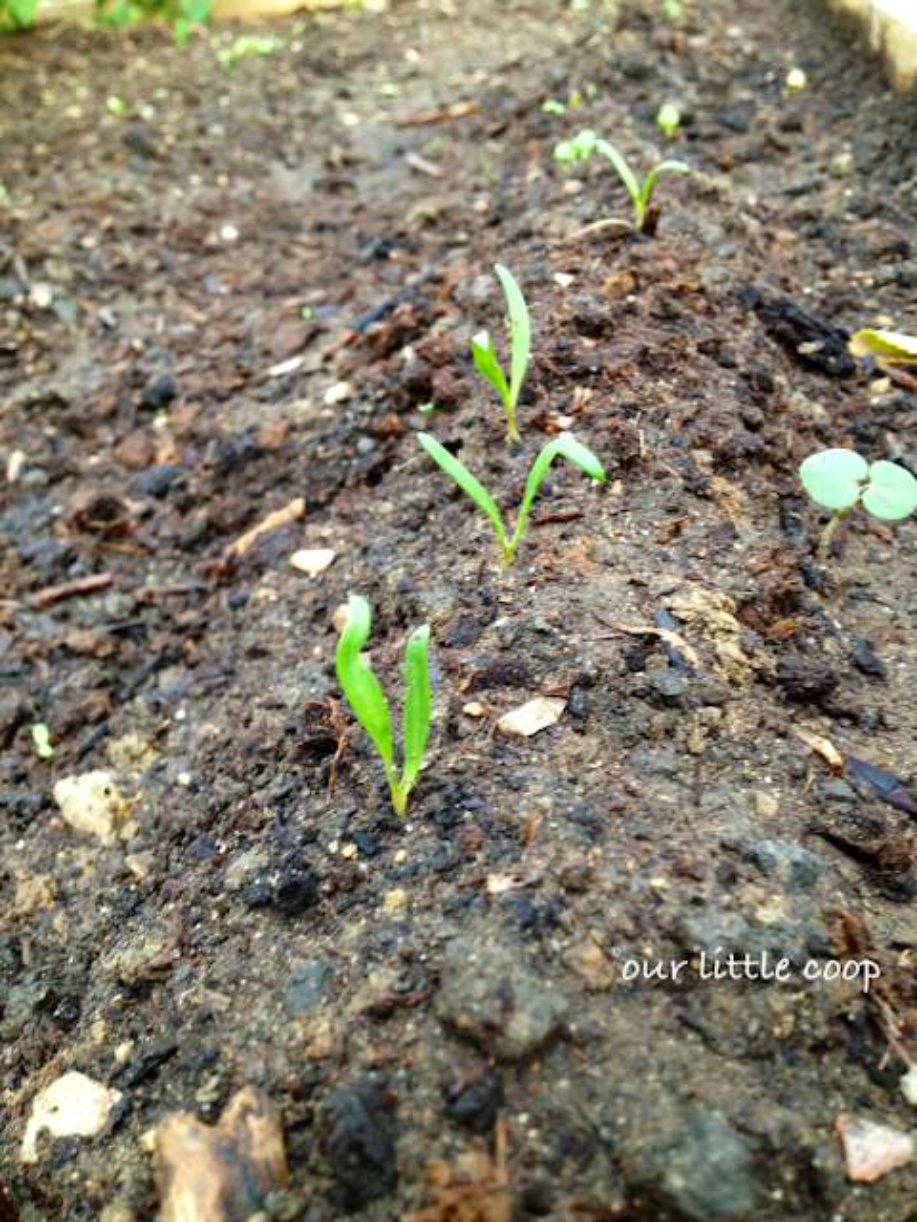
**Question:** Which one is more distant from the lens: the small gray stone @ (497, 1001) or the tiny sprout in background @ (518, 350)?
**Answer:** The tiny sprout in background, it's more distant.

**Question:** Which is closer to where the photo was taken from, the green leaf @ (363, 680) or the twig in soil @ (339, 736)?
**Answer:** The green leaf, by the look of it.

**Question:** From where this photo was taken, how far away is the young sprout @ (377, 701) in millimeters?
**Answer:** 240 millimeters from the camera.

